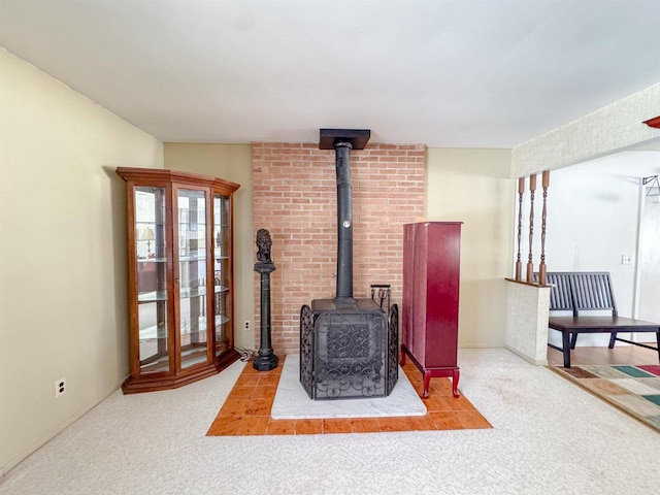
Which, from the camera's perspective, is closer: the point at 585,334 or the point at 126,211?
the point at 126,211

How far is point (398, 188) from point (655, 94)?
1.96m

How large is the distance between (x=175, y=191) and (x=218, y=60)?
48.0 inches

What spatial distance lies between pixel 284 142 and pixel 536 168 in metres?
2.67

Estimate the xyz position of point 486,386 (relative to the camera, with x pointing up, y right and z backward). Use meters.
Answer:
(-1.24, 1.40, -2.62)

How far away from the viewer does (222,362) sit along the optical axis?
2.93m

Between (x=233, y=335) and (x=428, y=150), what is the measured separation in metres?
3.06

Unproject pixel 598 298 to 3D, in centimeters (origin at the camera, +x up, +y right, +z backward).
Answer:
(-61, 322, -350)

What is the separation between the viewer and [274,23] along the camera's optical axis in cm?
138

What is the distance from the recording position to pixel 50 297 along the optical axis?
1888 millimetres

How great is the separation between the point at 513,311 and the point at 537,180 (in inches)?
62.0

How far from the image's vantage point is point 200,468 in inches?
66.9

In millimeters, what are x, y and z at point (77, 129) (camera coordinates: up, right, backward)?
(852, -1819, -2111)

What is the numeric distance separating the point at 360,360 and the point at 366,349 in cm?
11

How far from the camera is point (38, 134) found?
71.7 inches

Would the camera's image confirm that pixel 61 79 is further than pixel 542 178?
No

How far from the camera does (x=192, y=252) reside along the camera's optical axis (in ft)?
9.00

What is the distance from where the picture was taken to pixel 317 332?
2430mm

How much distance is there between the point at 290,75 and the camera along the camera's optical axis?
1852mm

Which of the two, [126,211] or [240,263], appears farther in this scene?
[240,263]

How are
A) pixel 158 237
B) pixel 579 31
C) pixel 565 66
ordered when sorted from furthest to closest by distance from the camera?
pixel 158 237 > pixel 565 66 > pixel 579 31

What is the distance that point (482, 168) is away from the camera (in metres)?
3.41

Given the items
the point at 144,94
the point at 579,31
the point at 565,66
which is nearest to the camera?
the point at 579,31
